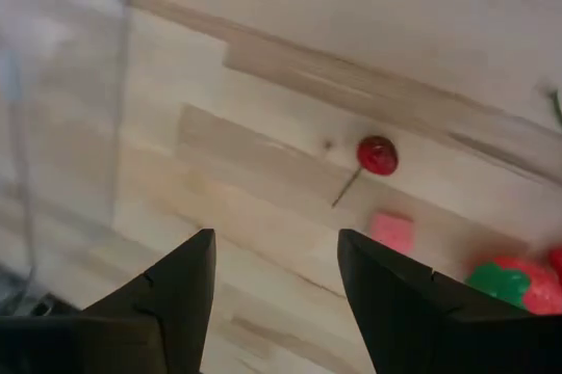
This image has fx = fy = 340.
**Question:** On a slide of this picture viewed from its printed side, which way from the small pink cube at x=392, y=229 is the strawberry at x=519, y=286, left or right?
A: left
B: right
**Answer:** B

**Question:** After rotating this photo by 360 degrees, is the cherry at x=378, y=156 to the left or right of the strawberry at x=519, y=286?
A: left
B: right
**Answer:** A

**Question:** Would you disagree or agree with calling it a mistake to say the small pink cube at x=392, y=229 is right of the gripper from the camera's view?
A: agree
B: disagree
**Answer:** B

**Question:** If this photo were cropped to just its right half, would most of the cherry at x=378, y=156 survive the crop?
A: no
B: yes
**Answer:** B

